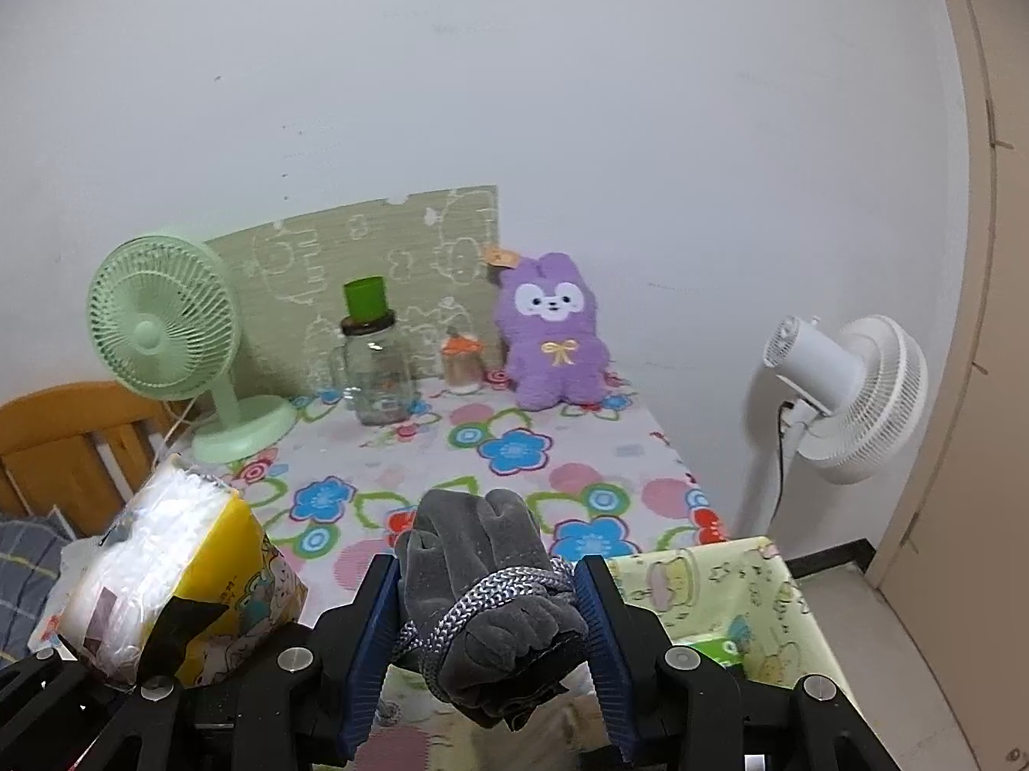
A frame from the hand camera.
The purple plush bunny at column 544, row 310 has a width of 12 cm.
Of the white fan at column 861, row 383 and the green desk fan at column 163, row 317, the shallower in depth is the green desk fan.
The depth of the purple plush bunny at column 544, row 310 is 59 cm.
